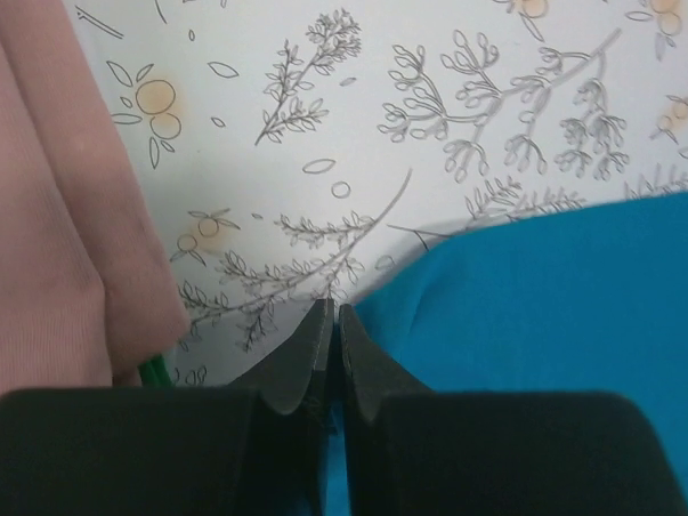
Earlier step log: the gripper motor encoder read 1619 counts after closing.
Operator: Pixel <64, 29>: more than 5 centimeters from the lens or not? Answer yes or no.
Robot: yes
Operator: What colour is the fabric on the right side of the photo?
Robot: Bright blue
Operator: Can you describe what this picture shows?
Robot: A dark gripper points at the edge of a blue cloth on a white surface printed with leafy sprigs and berries, with a folded pink cloth to the left.
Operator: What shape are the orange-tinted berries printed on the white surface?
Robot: Round
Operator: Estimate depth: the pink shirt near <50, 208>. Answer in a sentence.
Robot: The pink shirt near <50, 208> lies at roughly 9.9 centimeters from the camera.
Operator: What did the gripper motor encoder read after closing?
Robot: The gripper motor encoder read 1619 counts.
